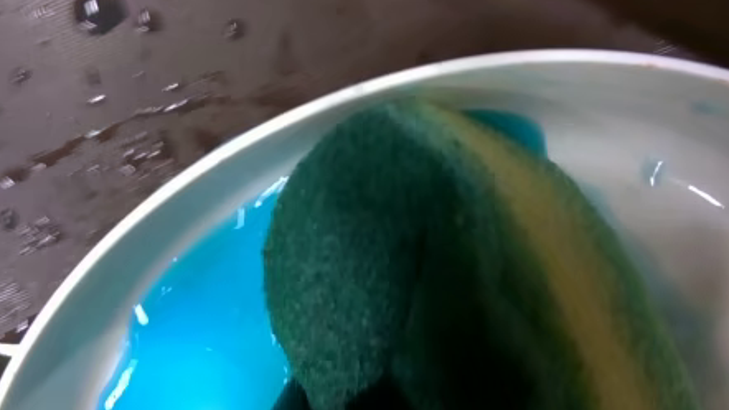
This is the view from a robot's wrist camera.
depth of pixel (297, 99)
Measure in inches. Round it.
It's 4 in away.
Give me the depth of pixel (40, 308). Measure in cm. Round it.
Roughly 9 cm from the viewpoint.
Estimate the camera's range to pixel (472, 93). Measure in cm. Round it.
Close to 9 cm.
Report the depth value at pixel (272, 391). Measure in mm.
The camera is 96 mm from pixel (272, 391).
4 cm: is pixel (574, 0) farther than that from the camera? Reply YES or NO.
YES.
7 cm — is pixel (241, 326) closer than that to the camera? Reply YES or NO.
NO.
